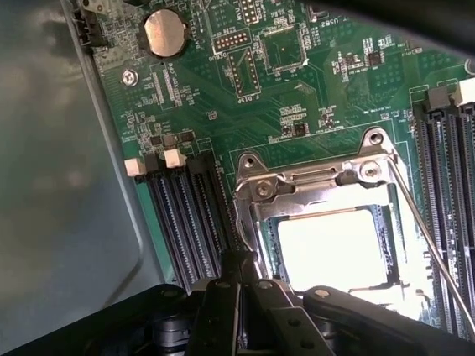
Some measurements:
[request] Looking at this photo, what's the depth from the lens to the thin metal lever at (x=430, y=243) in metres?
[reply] 0.144 m
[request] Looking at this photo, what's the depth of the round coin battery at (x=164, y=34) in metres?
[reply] 0.146 m
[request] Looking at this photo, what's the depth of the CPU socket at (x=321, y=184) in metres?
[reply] 0.145 m
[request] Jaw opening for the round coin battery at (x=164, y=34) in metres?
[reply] 0.018 m
